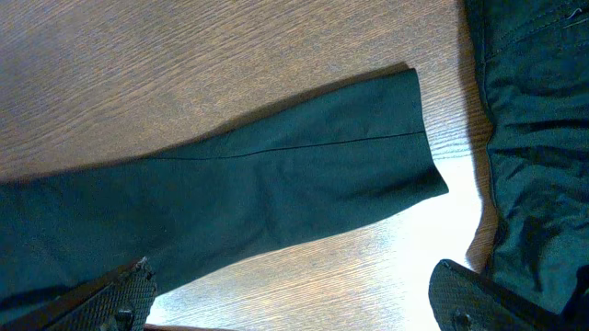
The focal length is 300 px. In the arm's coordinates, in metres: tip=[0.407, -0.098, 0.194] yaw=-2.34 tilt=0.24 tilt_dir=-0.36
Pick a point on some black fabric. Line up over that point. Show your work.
Black fabric: pixel (250, 192)
Where the gripper would land: (313, 158)
Error right in the picture ~ -0.064 m
Error up in the picture ~ -0.038 m
Picture right, in the arm's axes = (cos(yaw), sin(yaw)) = (cos(-2.34), sin(-2.34)) = (-0.696, -0.718)
Picture up, in the arm's axes = (-sin(yaw), cos(yaw)) = (0.718, -0.696)
Move = error right * picture right + error up * picture up = -0.064 * (-0.696, -0.718) + (-0.038) * (0.718, -0.696) = (0.017, 0.072) m
Target = tip + move = (0.407, -0.098) + (0.017, 0.072) = (0.424, -0.026) m
Distance to move = sqrt(0.017**2 + 0.072**2) = 0.074 m
Lined up before the move (within 0.02 m)? 0.074 >= 0.02, so no
